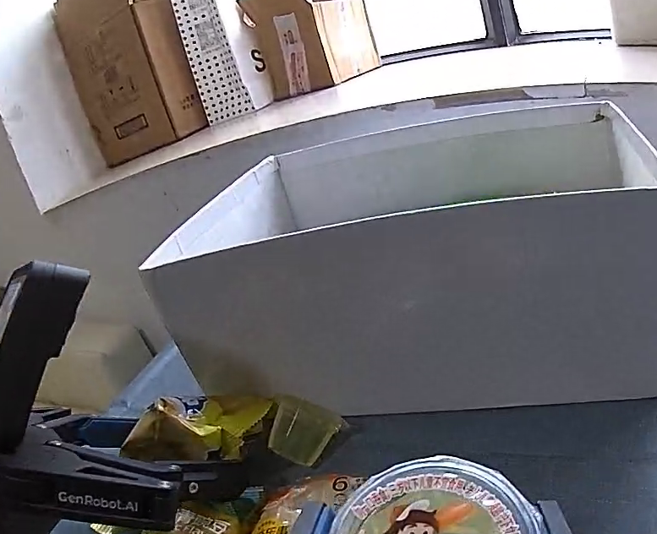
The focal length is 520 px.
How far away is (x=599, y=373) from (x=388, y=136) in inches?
10.25

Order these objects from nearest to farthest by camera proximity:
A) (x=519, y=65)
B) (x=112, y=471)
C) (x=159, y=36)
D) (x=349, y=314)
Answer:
(x=112, y=471) < (x=349, y=314) < (x=519, y=65) < (x=159, y=36)

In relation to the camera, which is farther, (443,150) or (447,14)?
(447,14)

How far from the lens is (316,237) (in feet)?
0.812

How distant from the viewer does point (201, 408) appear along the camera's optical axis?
0.276 metres

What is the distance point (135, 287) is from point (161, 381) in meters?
0.480

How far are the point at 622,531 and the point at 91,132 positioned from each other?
110.8 cm

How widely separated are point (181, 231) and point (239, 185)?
0.088m

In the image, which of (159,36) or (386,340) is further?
(159,36)

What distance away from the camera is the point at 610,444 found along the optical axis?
0.216m

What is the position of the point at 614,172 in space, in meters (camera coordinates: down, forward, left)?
(-0.083, 0.358, -0.215)

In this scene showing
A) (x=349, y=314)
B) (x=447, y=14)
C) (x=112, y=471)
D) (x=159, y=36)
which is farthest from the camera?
(x=447, y=14)

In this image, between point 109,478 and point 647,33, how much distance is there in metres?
0.833

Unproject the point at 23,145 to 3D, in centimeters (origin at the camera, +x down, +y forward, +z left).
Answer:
(-26.1, 86.0, 58.8)

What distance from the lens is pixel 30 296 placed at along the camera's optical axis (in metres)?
0.192

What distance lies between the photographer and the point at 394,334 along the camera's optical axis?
0.857ft

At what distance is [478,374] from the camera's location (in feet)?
0.851

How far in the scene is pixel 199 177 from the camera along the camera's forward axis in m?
0.660

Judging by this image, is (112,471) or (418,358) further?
(418,358)

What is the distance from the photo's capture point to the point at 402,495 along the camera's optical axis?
10.6cm

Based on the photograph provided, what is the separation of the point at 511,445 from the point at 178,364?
0.971 ft

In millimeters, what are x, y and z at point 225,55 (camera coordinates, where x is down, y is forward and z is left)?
(-379, 859, 192)

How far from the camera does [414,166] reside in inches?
16.68
